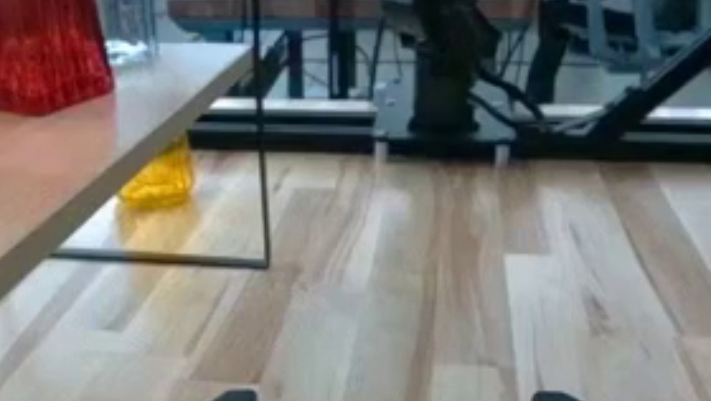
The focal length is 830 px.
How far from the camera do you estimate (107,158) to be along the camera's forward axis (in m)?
0.306

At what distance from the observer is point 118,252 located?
1.884 ft

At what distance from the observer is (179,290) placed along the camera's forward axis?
20.51 inches

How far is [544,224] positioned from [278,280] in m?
0.210

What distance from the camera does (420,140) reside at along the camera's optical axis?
0.754 m

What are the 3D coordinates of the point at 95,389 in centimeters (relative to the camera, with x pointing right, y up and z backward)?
(-13.5, -9.8, -41.5)

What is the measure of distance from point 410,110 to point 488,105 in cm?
7.5

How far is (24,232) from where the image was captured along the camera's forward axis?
243 millimetres

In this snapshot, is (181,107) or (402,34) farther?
(402,34)

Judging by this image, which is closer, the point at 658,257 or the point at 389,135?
the point at 658,257

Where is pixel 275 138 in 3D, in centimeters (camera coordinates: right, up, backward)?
(-7.6, 5.7, -78.8)

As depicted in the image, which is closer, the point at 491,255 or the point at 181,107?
the point at 181,107

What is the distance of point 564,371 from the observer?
43.0 centimetres

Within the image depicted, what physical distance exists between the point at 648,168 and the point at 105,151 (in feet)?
1.781

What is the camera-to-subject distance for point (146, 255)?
0.568 m

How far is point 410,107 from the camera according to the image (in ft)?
2.668

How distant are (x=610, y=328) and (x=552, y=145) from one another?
30.8cm

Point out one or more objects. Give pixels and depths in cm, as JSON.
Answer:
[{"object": "shelf", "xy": [59, 166], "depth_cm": 29.7}]
